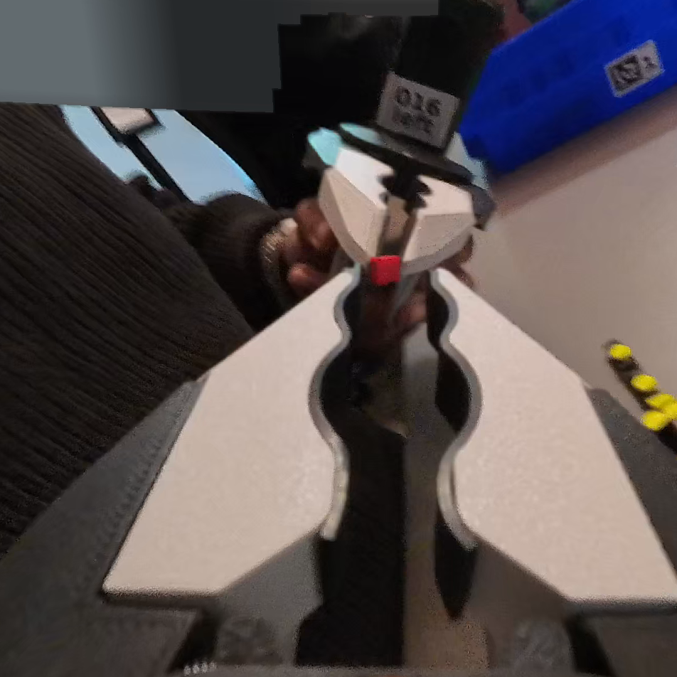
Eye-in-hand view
distant one of the surface at (353, 54), the surface at (540, 356):
the surface at (353, 54)
depth at the surface at (63, 215):
23.2cm
closer one (the surface at (614, 257), the surface at (23, 456)):
the surface at (23, 456)
distance between the surface at (63, 215) and the surface at (636, 498):
22.5cm
